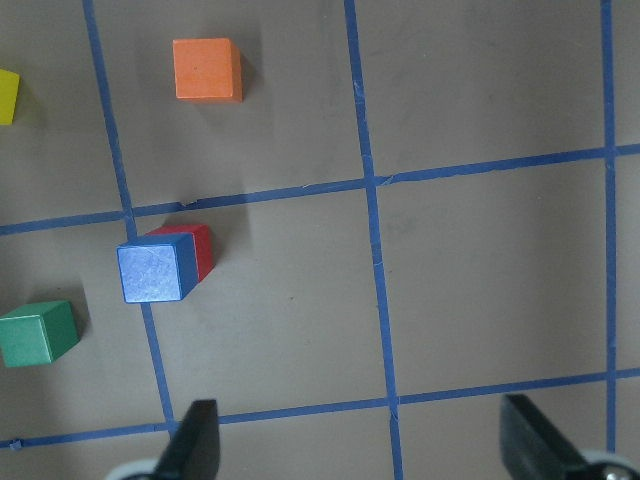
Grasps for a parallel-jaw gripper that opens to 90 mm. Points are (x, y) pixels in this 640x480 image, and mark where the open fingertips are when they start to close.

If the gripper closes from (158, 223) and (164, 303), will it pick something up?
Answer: Yes

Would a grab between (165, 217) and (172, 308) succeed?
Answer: Yes

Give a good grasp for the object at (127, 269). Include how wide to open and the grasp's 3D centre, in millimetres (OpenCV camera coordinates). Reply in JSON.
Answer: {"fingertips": [[162, 215], [167, 311]], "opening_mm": 86, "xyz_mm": [-137, 21, 406]}

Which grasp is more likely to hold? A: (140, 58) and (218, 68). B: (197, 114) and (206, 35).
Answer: B

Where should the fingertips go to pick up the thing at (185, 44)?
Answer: [[172, 75], [250, 74]]

